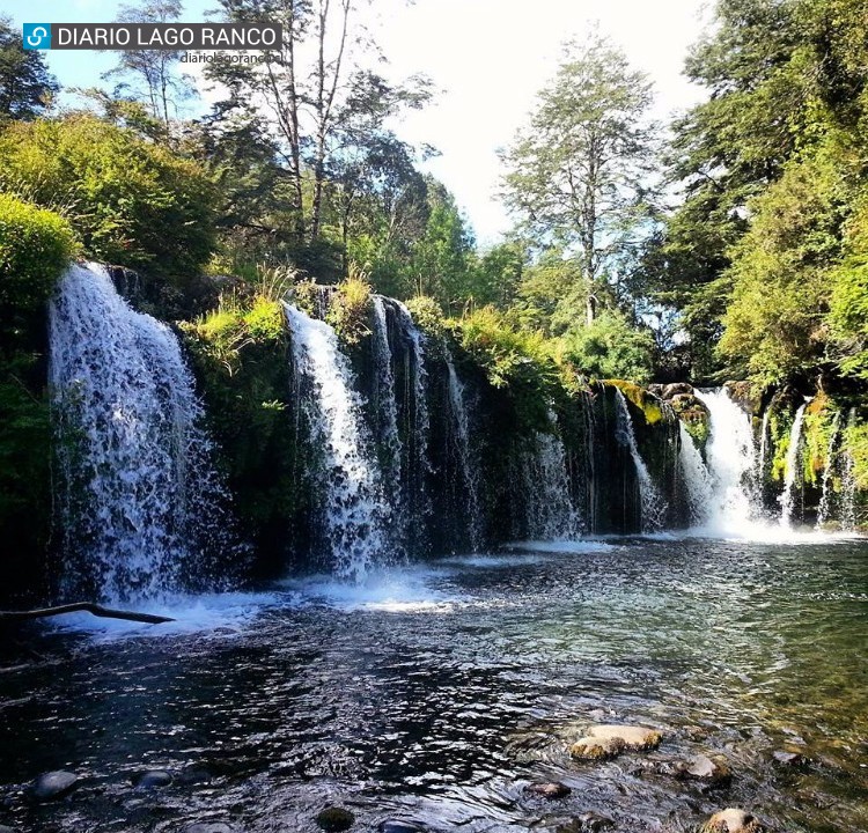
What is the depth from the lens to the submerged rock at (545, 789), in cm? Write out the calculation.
Edges: (525, 789), (571, 789)
Real span parallel to the image plane ≈ 26.4 cm
Span in pixels = 571 − 525 = 46 px
Focal length ≈ 650 px
Depth = focal length × real span ÷ span in pixels = 650 × 26.4 ÷ 46 = 373.0 cm
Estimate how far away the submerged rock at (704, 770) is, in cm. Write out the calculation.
Edges: (679, 763), (732, 776)
Real span parallel to the image plane ≈ 33.0 cm
Span in pixels = √((732 − 679)² + (776 − 763)²) = 55 px
Depth = focal length × real span ÷ span in pixels = 650 × 33.0 ÷ 55 = 390.0 cm
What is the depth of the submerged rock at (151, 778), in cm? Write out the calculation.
Edges: (134, 782), (171, 776)
Real span parallel to the image plane ≈ 22.0 cm
Span in pixels = √((171 − 134)² + (782 − 776)²) = 37 px
Depth = focal length × real span ÷ span in pixels = 650 × 22.0 ÷ 37 = 386.5 cm
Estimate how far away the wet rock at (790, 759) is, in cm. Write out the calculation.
Edges: (772, 756), (805, 761)
Real span parallel to the image plane ≈ 21.1 cm
Span in pixels = √((805 − 772)² + (761 − 756)²) = 33 px
Depth = focal length × real span ÷ span in pixels = 650 × 21.1 ÷ 33 = 415.6 cm
